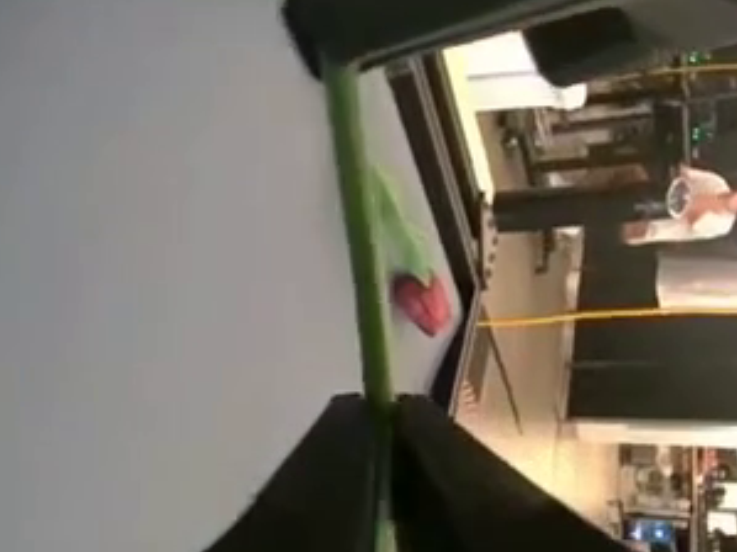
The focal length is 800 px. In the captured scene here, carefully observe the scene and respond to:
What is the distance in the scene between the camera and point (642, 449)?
16.413ft

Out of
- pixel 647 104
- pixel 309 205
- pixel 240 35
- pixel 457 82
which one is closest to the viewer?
pixel 240 35

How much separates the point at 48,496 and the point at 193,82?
17.3 centimetres

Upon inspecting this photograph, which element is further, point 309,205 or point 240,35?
point 309,205

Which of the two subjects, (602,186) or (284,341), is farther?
(602,186)

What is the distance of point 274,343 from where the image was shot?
1.255 feet

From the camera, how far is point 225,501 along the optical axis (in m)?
0.336

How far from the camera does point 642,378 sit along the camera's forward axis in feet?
17.094

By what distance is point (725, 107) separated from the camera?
4.290m

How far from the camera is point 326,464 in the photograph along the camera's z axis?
0.266 ft

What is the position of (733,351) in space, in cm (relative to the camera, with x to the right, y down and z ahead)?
(222.6, 46.6, 506.3)

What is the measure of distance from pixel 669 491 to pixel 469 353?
4757 millimetres

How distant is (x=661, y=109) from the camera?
14.395 feet

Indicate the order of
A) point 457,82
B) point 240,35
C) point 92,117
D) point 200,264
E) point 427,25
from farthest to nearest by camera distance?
point 457,82
point 240,35
point 200,264
point 92,117
point 427,25

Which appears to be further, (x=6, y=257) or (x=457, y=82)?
(x=457, y=82)

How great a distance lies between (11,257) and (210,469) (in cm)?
13.6

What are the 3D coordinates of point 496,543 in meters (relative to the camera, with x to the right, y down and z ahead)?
(0.010, 0.022, 0.066)

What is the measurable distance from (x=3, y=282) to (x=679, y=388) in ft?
17.348

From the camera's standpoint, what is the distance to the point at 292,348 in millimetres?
399

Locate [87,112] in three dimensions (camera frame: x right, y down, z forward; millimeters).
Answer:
(-96, -56, 265)

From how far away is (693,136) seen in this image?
4277 mm

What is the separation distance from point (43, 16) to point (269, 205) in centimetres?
15.4

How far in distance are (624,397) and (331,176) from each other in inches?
200.54
